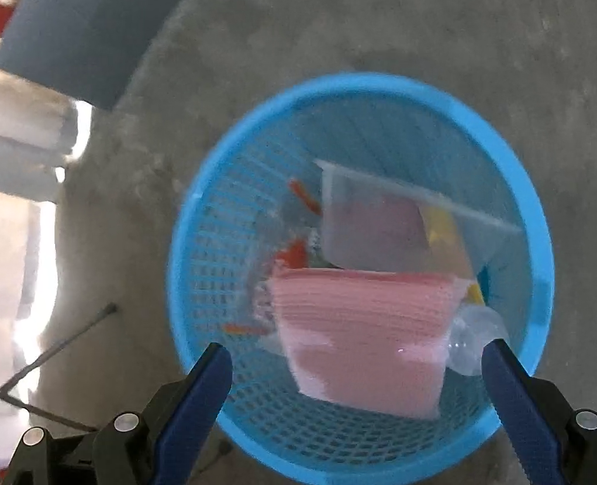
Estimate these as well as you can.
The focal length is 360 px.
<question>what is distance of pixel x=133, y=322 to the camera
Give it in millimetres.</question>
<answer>Around 620 millimetres.</answer>
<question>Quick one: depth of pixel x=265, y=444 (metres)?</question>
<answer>Around 0.197 metres.</answer>
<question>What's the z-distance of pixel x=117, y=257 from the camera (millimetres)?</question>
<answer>Around 674 millimetres.</answer>
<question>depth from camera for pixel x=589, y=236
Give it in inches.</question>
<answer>Around 10.9 inches.</answer>
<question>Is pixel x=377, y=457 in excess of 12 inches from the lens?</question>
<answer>No.</answer>
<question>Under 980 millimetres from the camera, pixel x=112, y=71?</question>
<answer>Yes.</answer>
